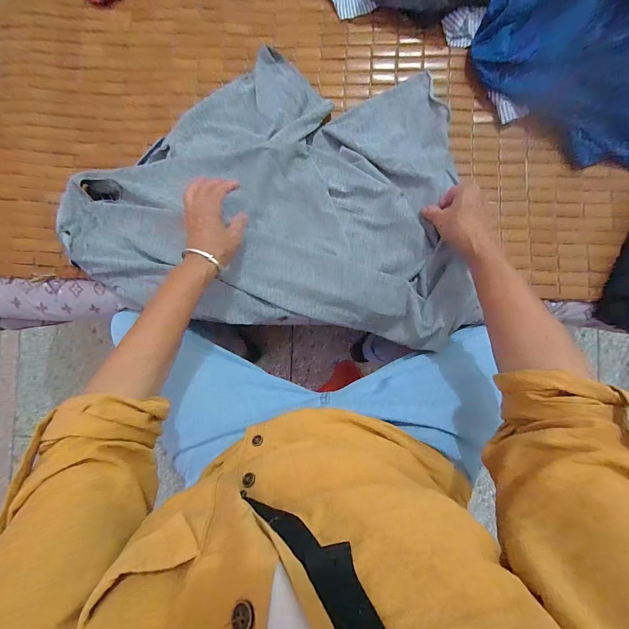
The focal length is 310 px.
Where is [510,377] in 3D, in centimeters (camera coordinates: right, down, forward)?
(19.3, 6.3, 31.4)

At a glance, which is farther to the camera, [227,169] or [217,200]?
[227,169]

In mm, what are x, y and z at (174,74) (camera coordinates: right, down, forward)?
(-238, -405, 532)

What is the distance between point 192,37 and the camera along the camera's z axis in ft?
1.764

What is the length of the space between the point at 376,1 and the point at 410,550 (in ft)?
2.388

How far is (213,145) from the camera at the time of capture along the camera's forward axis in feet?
1.636

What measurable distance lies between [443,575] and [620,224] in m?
0.571

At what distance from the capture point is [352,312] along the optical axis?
487 millimetres

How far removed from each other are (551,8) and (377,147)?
29.8cm

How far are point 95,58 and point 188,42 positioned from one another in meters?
0.158

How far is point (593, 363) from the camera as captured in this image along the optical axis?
946mm

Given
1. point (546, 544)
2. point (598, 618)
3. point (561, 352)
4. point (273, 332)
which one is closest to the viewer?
point (598, 618)

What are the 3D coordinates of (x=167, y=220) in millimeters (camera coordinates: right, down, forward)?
(-229, -145, 482)

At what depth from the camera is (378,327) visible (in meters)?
0.494

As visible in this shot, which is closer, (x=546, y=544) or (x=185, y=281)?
(x=546, y=544)

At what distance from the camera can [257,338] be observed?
0.923m

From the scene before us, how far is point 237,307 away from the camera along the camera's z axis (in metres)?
0.476

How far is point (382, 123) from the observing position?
20.25 inches

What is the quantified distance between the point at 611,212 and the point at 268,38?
0.614 m

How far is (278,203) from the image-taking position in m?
0.495

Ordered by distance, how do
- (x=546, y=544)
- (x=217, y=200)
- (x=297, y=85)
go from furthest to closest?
(x=297, y=85) → (x=217, y=200) → (x=546, y=544)

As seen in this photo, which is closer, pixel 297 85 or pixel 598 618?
pixel 598 618

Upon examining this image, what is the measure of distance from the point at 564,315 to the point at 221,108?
62.5 centimetres
